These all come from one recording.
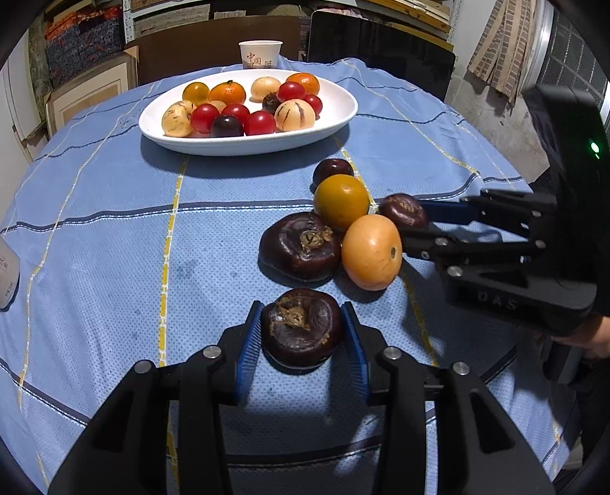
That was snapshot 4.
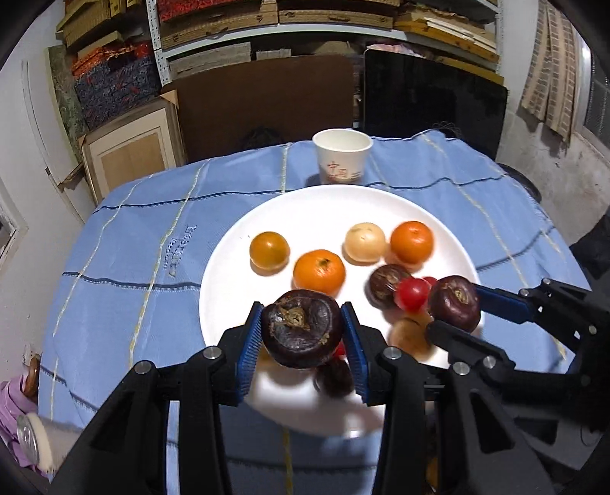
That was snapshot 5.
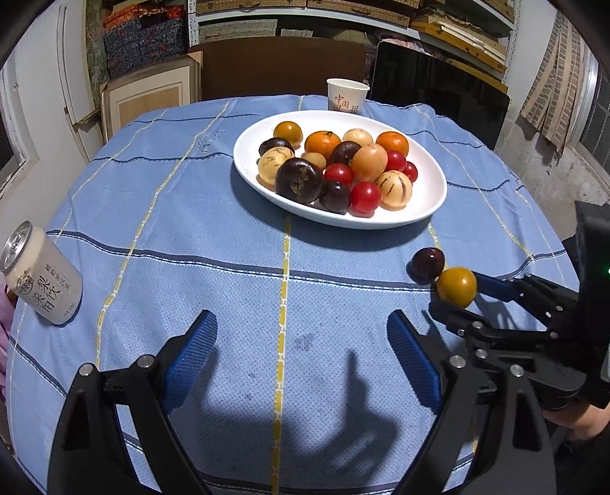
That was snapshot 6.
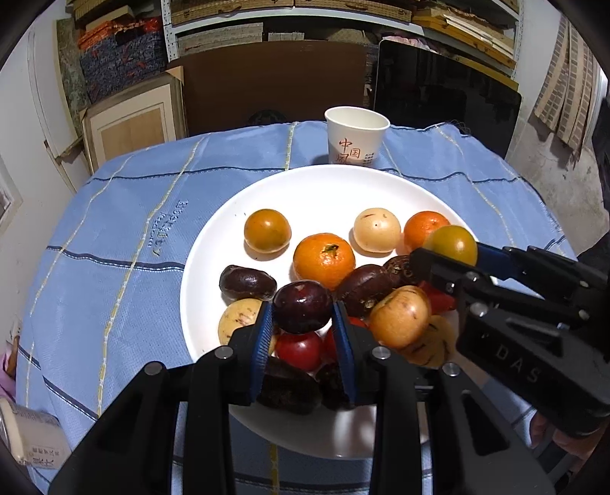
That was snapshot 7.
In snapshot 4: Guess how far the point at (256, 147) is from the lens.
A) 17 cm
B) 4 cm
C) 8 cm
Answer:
A)
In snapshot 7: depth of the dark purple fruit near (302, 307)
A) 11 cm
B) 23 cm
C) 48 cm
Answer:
A)
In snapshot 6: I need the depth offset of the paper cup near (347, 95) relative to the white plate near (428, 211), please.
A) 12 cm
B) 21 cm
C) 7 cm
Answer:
A)
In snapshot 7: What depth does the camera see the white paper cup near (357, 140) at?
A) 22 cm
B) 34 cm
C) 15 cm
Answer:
A)
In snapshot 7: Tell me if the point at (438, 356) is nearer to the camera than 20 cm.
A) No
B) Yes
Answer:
B)
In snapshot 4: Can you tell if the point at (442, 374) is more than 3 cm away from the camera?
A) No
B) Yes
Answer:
B)
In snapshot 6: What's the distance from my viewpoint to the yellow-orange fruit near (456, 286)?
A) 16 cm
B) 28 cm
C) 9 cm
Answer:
A)
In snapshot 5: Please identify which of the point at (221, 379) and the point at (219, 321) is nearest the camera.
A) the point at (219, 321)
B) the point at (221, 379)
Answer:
B)
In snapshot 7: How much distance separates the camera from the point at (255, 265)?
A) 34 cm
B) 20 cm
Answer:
B)
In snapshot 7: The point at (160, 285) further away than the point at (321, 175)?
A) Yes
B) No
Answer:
B)
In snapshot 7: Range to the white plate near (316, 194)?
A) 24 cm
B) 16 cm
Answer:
A)
